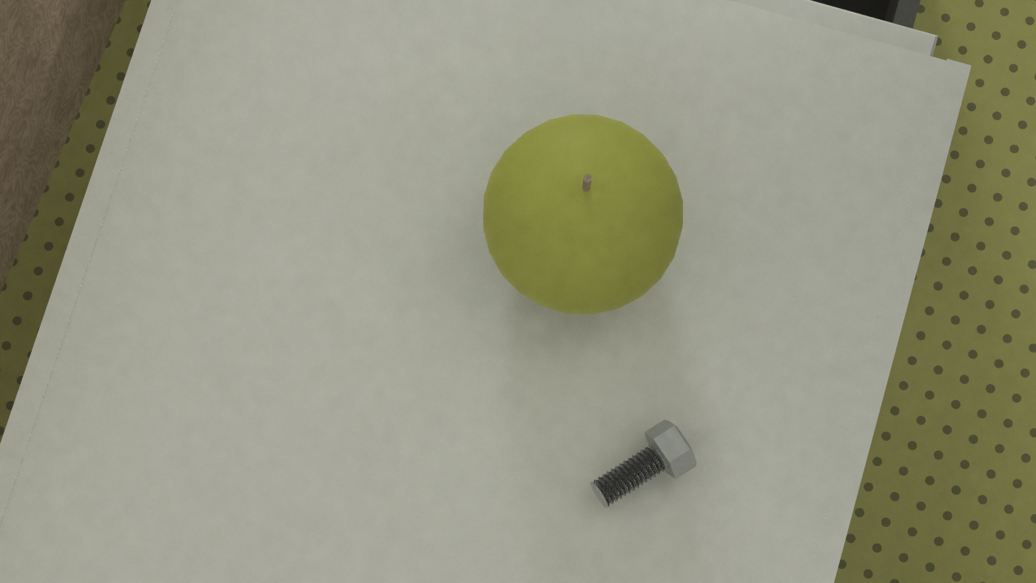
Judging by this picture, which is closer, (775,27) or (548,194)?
(548,194)

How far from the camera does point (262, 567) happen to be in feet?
3.237

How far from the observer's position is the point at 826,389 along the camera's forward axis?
1005mm

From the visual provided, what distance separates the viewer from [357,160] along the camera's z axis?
3.352 feet

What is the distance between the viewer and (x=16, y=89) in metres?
1.193

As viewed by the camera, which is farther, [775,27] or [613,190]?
[775,27]

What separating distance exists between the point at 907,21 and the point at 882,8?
0.335 ft

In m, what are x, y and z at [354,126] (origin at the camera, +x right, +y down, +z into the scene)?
(-0.053, -0.054, 1.025)

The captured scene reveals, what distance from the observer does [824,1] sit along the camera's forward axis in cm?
131.1

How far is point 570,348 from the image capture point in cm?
100.7

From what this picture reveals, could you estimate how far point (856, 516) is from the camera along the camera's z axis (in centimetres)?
126.6

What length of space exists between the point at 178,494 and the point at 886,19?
1.402ft

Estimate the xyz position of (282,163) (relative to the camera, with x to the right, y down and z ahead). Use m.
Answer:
(-0.077, -0.042, 1.021)

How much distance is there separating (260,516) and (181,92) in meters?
0.144

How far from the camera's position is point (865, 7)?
131.0cm

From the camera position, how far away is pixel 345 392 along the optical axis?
100.2 cm

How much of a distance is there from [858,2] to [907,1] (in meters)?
0.100

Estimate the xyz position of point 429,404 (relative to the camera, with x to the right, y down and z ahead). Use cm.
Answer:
(-2.8, 3.6, 100.1)

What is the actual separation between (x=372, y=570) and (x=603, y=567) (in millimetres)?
73

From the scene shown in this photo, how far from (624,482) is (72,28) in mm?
373
